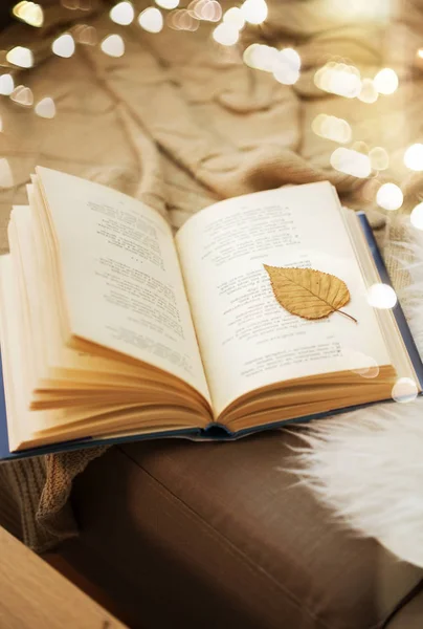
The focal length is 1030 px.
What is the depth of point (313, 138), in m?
1.041
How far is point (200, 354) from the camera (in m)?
0.807
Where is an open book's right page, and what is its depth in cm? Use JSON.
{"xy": [251, 302], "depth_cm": 80.9}
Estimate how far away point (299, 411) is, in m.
0.789
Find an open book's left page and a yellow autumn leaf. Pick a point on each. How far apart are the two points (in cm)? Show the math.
Open book's left page: at (120, 275), depth ≈ 78.7 cm
Yellow autumn leaf: at (308, 291), depth ≈ 81.3 cm
Offset in the image plane ≈ 14.6 cm
Depth offset = 81.3 - 78.7 = 2.6 cm
Distance = √(offset in the image plane² + depth offset²) = √(14.6² + 2.6²) = 14.8 cm
